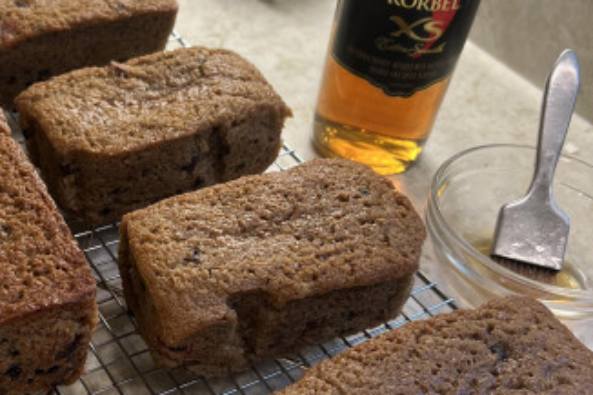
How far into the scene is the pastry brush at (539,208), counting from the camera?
The depth is 68.2 centimetres.
